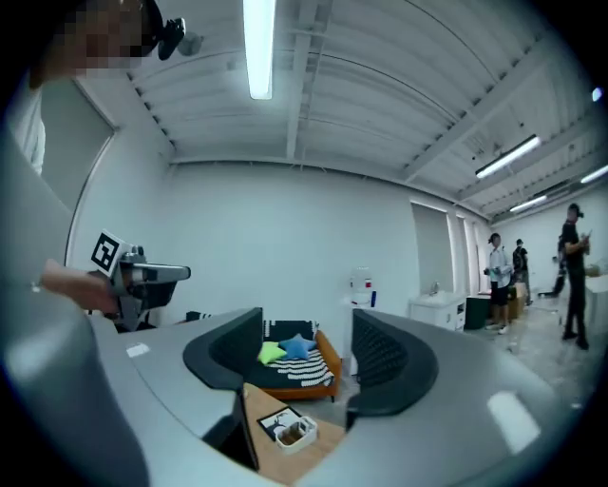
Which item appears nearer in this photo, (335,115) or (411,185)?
(335,115)

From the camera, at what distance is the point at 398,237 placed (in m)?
2.017

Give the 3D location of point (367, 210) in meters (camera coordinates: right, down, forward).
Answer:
(0.895, -0.454, 2.022)

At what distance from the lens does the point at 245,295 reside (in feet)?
5.004

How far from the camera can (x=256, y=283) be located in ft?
5.161

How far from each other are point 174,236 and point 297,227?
1.677 m

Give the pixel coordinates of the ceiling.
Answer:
(380, 87)

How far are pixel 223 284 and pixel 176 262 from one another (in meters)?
0.737

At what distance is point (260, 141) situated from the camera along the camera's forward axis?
66.64 inches

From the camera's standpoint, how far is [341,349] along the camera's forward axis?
1.542 metres

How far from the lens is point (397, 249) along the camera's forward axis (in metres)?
1.966

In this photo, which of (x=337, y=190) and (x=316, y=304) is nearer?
(x=316, y=304)

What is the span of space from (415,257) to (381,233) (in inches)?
29.92

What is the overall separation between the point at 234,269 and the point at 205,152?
1767 millimetres

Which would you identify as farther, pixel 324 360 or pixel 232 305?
pixel 232 305

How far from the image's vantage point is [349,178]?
6.917 ft

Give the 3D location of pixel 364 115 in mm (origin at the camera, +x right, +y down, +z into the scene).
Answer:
(656, -1435, 1268)

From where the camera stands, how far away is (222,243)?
1.612 meters
